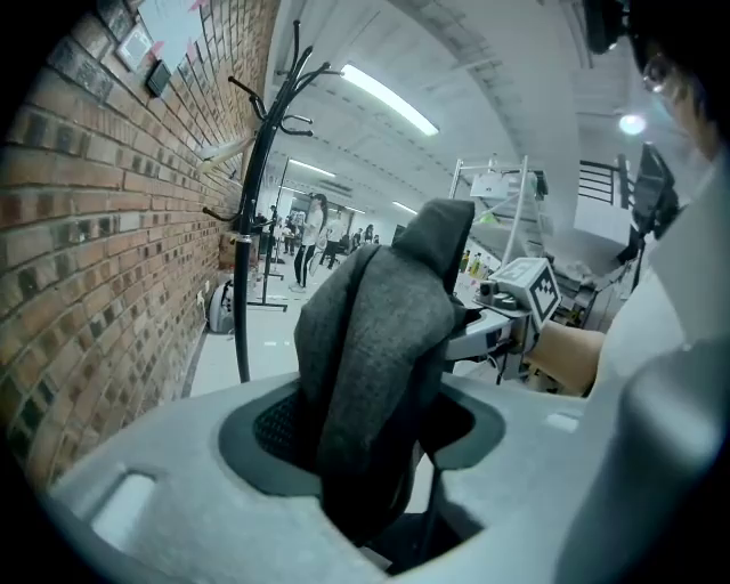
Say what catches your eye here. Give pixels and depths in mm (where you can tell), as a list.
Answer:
- coat rack (249, 199): 438 mm
- bag (376, 343)

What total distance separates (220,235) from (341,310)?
2.08 meters

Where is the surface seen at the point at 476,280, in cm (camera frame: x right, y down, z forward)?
(82.2, -7.3, 114.3)

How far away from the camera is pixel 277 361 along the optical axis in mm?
1272

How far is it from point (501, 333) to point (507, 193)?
139.8 cm

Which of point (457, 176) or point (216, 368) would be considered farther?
point (457, 176)

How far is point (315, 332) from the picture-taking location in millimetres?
84

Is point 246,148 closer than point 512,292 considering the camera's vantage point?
No

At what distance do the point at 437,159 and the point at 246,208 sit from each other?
3.37m

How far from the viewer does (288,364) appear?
4.167 ft

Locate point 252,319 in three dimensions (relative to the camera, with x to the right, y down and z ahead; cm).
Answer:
(-119.3, 32.1, 163.2)

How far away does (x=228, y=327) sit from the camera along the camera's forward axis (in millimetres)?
1287

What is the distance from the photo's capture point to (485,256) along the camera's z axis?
1.31 metres

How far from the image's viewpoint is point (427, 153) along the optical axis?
2.45m

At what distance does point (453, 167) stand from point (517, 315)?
3600mm

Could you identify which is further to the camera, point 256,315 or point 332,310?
point 256,315

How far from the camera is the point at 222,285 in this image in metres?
1.27

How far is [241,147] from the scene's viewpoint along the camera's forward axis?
1.109 ft
